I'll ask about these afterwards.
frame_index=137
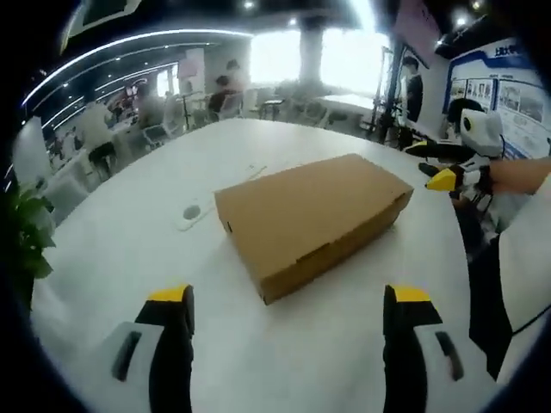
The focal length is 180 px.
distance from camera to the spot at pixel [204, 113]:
268.9 cm
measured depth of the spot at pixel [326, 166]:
31.2 cm
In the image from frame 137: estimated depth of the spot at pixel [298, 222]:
20.9 cm
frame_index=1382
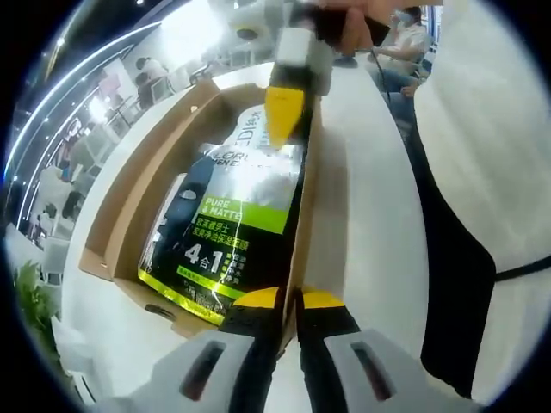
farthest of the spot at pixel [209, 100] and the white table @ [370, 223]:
the spot at pixel [209, 100]
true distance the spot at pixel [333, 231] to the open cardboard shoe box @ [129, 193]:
22.1 cm
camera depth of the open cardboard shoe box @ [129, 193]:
13.9 cm
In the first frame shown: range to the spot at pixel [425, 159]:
63.1 cm
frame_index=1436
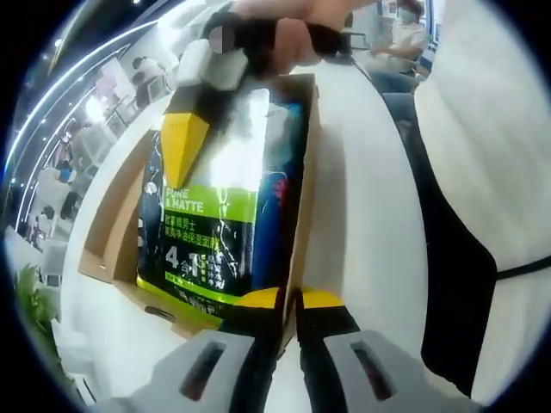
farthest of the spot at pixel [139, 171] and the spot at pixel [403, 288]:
the spot at pixel [139, 171]
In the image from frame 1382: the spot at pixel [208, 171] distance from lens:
16.1 cm
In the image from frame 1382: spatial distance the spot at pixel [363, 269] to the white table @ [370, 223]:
4.9 cm
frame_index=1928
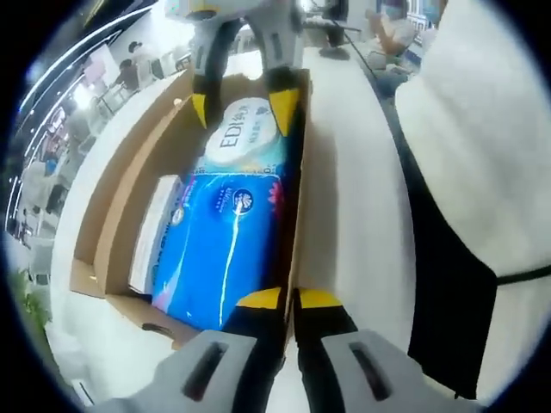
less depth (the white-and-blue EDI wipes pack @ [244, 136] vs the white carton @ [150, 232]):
the white carton
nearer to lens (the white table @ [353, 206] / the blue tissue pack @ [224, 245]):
the blue tissue pack
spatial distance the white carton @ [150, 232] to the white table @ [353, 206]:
20.7 cm
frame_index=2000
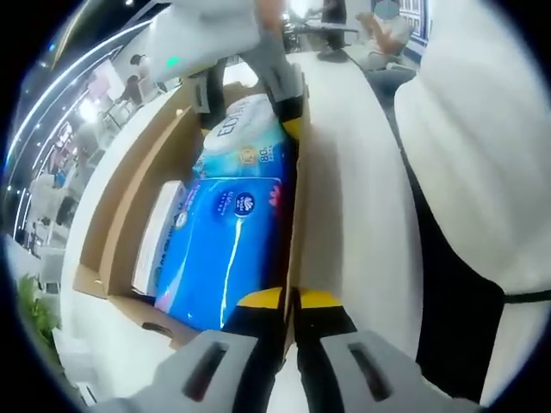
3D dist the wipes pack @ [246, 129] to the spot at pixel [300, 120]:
5.1 cm
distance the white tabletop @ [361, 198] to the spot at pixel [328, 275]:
9.2 cm
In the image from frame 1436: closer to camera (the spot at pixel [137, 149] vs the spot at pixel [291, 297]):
the spot at pixel [291, 297]
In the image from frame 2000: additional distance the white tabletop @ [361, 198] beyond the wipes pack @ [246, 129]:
4.2 cm
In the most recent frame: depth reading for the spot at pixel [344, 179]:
20.8 cm
